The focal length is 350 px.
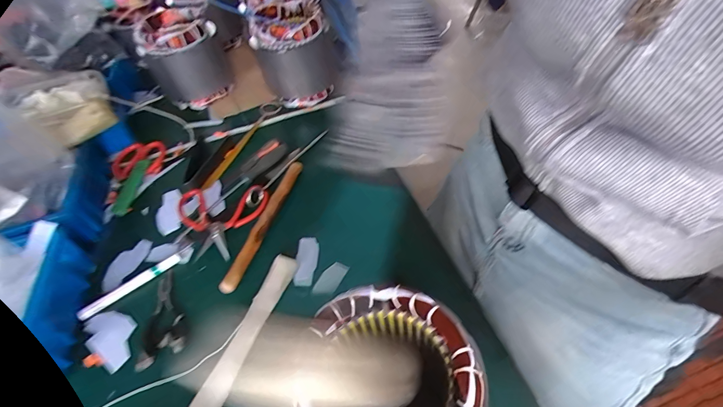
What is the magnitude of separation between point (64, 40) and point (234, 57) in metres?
0.333

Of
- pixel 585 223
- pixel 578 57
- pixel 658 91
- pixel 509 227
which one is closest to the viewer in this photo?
pixel 658 91

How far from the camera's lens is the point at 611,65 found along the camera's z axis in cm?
17.6

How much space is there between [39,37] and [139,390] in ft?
2.073

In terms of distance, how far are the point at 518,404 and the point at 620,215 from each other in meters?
0.225

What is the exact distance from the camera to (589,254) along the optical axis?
332mm

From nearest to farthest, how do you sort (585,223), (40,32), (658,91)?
(658,91)
(585,223)
(40,32)

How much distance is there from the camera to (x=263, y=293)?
47.6 cm

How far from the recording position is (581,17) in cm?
17.8

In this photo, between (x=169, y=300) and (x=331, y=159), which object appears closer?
(x=331, y=159)

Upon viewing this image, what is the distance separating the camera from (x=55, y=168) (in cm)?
52.8

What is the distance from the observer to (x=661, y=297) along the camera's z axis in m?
0.316

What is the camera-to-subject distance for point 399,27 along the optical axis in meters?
0.248

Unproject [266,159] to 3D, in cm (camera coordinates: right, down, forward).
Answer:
(-17.5, -8.1, 64.0)

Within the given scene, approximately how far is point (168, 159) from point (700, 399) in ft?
3.221

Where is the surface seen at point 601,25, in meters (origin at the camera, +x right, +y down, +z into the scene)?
(0.118, -0.088, 0.172)

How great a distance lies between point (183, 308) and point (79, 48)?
60.8 cm

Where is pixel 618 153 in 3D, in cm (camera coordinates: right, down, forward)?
(17.6, -3.4, 24.0)

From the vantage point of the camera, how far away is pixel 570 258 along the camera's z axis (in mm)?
349

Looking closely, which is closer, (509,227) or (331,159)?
(331,159)

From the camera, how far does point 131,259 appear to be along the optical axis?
0.559m

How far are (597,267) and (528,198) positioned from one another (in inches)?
3.57
